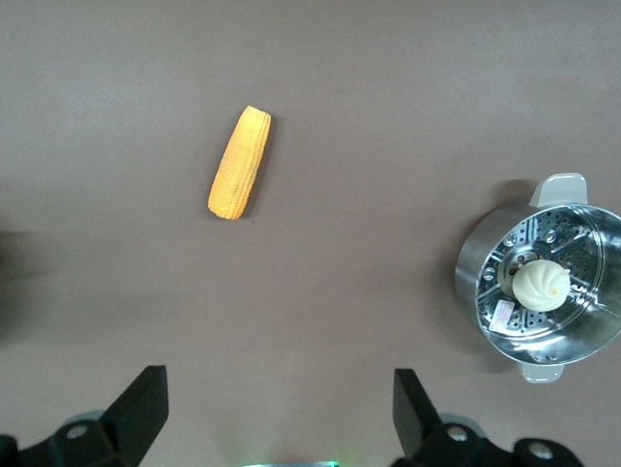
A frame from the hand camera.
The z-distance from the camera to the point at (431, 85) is 54 centimeters.
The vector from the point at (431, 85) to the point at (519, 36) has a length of 13 centimeters.
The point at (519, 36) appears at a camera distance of 52 centimeters.
